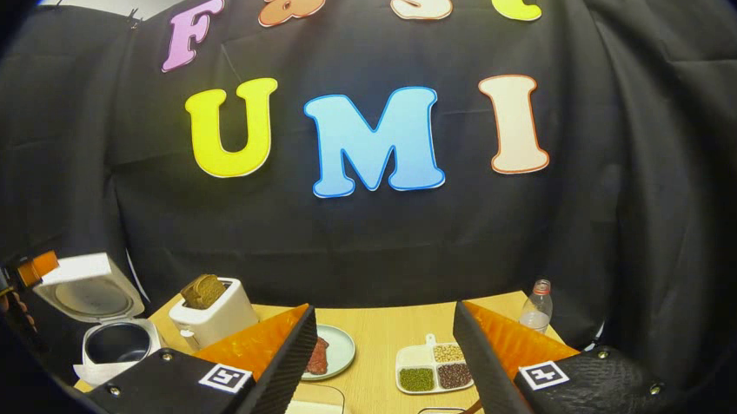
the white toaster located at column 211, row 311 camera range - 51.4 centimetres
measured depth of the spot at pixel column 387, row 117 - 70.1 centimetres
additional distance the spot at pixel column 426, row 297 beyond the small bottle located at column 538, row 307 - 37.0 centimetres
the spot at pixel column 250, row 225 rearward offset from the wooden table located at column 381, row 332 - 14.1 centimetres
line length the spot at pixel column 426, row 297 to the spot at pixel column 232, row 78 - 94.6 centimetres
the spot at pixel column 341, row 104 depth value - 70.1 centimetres
